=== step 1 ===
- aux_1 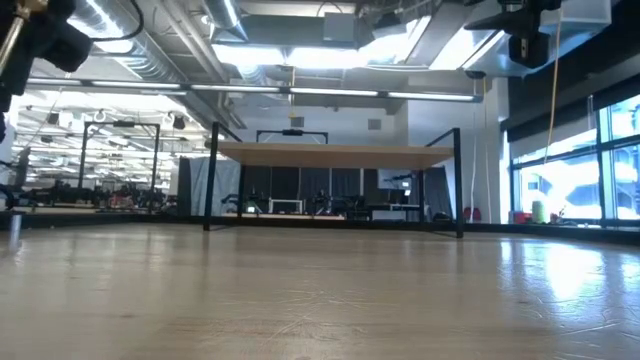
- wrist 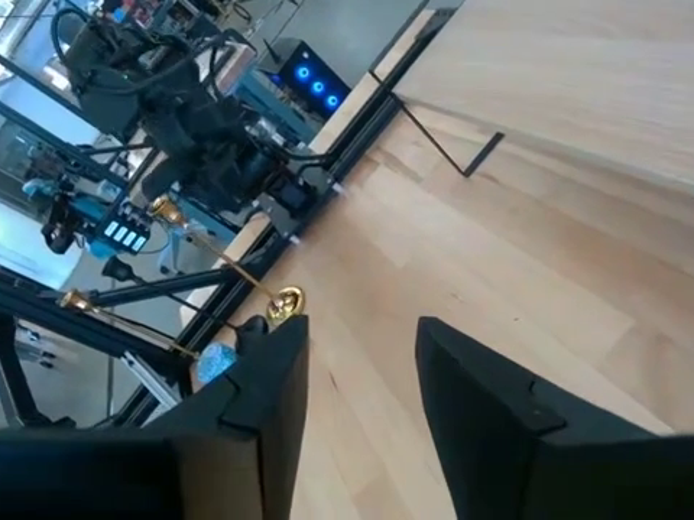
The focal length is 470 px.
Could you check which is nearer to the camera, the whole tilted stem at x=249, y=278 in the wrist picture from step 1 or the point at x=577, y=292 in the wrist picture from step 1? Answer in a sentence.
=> Of the two, the whole tilted stem at x=249, y=278 in the wrist picture from step 1 and the point at x=577, y=292 in the wrist picture from step 1, the one nearest the camera is the point at x=577, y=292 in the wrist picture from step 1.
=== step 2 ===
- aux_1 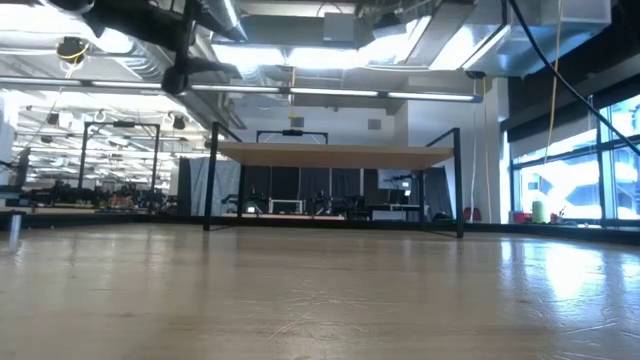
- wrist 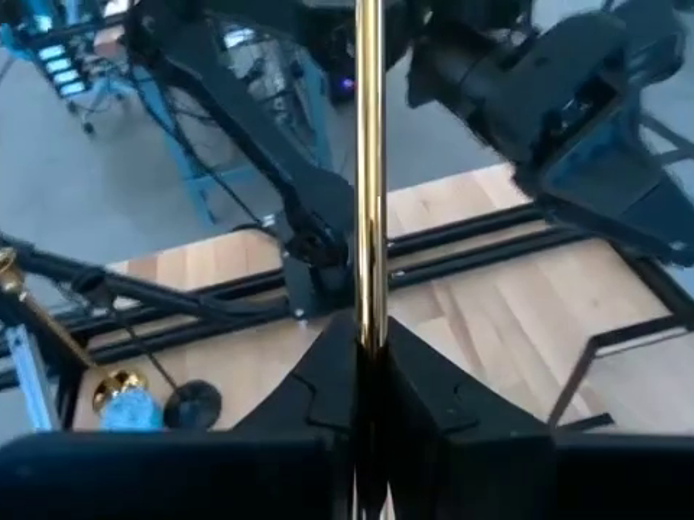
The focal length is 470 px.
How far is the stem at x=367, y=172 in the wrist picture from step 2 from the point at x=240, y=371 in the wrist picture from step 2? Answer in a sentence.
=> distance from the stem at x=367, y=172 in the wrist picture from step 2 to the point at x=240, y=371 in the wrist picture from step 2 is roughly 20.4 inches
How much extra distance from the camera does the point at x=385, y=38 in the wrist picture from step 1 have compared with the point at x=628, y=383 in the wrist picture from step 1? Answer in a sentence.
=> Relative to the camera, the point at x=385, y=38 in the wrist picture from step 1 is deeper than the point at x=628, y=383 in the wrist picture from step 1 by 99.7 inches.
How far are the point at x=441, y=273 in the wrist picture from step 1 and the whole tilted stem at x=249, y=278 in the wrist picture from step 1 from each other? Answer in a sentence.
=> The whole tilted stem at x=249, y=278 in the wrist picture from step 1 lies at a distance from the point at x=441, y=273 in the wrist picture from step 1 of about 13.0 inches.
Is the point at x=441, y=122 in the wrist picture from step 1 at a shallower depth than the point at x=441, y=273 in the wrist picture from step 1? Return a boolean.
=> false
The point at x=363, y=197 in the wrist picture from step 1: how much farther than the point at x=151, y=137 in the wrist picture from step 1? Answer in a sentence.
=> The depth gap between the point at x=151, y=137 in the wrist picture from step 1 and the farther point at x=363, y=197 in the wrist picture from step 1 is 5.0 inches.
